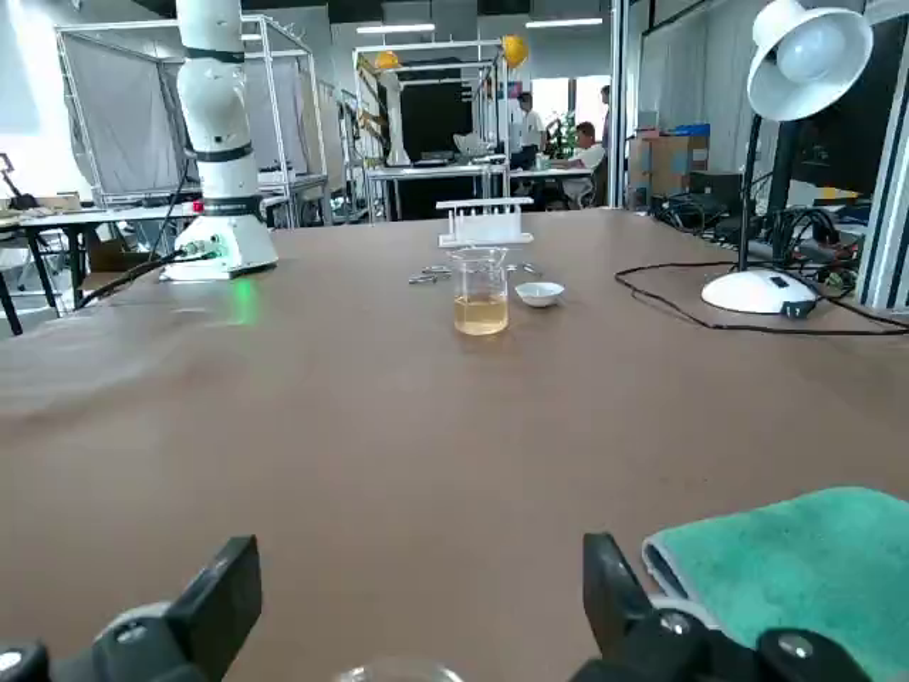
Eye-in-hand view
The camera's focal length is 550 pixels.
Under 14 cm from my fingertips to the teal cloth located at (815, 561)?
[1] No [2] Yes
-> 1
